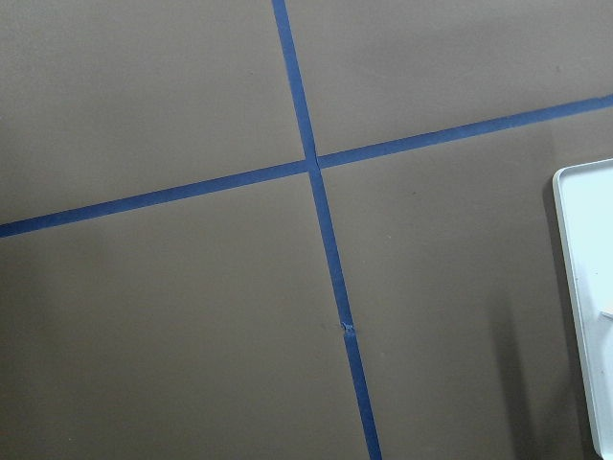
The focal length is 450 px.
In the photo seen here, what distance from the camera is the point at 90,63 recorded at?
0.347 metres

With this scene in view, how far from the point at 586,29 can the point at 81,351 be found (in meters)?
0.475

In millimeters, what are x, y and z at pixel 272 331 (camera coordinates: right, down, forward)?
(-28, 79, 357)

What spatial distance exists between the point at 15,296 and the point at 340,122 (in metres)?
0.293

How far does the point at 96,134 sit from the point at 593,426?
0.460m

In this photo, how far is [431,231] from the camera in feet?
1.165

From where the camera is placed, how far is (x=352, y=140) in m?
0.352

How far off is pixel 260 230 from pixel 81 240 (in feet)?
0.462

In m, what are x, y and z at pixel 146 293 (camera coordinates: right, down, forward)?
(-0.128, 0.049, 0.354)

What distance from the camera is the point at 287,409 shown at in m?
0.359

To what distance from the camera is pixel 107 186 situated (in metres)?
0.351

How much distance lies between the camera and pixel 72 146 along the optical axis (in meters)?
0.349

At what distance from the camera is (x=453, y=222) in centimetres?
35.5

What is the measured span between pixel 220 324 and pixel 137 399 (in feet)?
0.297

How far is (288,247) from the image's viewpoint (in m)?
0.354

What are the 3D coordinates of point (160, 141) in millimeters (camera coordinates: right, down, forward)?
(-115, -72, 350)

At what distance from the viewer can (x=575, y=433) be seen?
1.189ft

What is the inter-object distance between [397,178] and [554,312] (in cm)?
16.7
